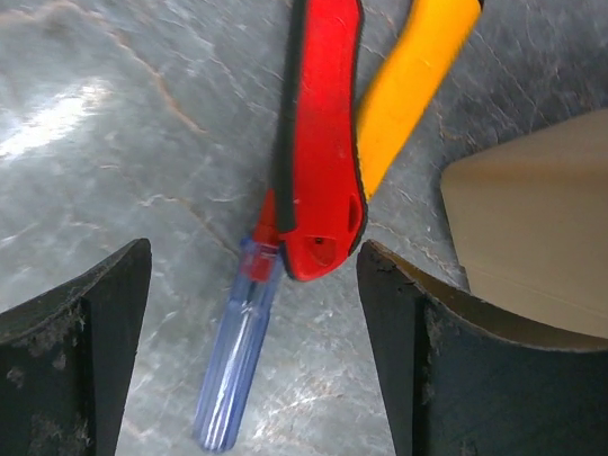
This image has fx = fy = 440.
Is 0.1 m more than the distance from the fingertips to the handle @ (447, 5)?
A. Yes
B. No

B

